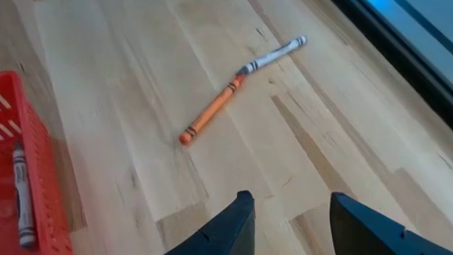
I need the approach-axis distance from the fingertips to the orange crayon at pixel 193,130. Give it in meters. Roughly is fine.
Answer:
0.15 m
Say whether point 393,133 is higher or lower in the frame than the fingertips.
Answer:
higher
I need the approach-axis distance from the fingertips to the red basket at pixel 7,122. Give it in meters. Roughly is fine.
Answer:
0.12 m
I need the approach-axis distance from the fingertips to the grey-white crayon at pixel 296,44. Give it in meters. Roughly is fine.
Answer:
0.24 m
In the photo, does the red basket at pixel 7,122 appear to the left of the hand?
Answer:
yes
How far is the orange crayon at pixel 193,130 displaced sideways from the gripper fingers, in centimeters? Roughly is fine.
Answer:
left 8 cm
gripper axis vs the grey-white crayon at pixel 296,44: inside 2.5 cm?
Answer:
no
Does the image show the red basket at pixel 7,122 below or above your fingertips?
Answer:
above
